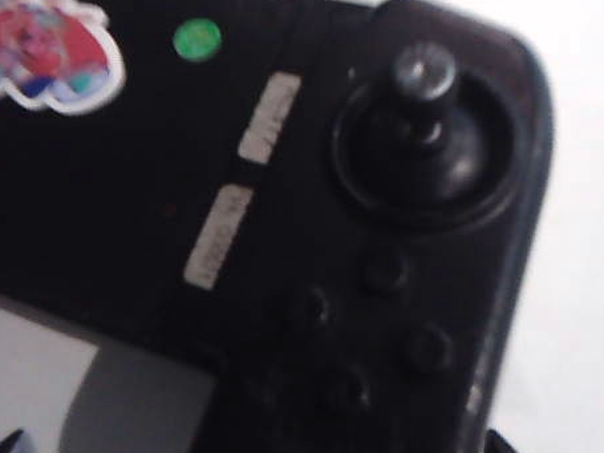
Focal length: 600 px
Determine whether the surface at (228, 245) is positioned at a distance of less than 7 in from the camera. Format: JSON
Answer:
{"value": true}
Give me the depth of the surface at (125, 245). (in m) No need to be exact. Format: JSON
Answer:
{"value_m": 0.11}
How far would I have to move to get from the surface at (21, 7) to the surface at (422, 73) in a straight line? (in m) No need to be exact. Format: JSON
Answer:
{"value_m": 0.10}
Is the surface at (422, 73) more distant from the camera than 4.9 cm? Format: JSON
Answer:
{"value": true}
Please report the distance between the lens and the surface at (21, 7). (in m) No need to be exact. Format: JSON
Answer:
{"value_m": 0.14}
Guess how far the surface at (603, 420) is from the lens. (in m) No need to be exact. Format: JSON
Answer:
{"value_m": 0.11}
